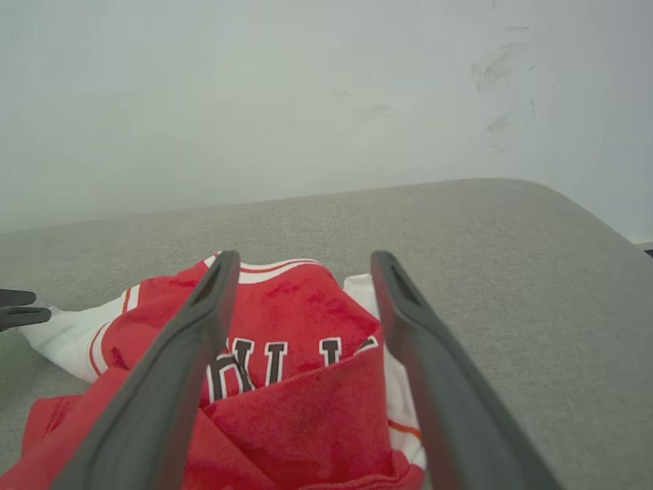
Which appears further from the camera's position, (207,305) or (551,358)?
(551,358)

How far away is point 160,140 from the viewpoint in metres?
0.542

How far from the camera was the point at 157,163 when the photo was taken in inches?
22.17

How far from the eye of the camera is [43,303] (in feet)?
0.964

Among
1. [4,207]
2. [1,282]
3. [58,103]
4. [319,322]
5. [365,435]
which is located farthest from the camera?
[4,207]

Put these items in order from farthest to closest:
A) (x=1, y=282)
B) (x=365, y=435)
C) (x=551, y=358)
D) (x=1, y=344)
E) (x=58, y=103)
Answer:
1. (x=58, y=103)
2. (x=1, y=282)
3. (x=1, y=344)
4. (x=551, y=358)
5. (x=365, y=435)

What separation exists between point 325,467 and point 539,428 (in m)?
0.130

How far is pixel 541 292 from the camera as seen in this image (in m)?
0.280

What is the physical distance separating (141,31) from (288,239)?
0.398 metres

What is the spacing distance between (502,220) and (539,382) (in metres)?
0.200

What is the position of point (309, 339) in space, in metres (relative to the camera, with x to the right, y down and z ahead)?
(-0.011, 0.056, 0.199)

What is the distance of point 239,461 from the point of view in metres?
0.143

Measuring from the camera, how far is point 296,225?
1.252 ft

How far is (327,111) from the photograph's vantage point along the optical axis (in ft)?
1.782

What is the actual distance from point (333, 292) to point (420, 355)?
0.146 metres

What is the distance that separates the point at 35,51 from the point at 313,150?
17.99 inches

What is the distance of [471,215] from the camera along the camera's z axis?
1.250 ft

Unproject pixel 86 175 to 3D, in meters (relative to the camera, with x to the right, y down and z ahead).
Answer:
(-0.435, -0.127, 0.562)

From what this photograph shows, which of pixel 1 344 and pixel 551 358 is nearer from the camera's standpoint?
pixel 551 358

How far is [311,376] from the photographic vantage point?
0.161m

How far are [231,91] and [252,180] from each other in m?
0.151

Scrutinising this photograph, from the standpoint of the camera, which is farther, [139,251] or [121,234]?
[121,234]

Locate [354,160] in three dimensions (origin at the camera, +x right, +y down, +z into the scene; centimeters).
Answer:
(4.8, -15.1, 59.3)
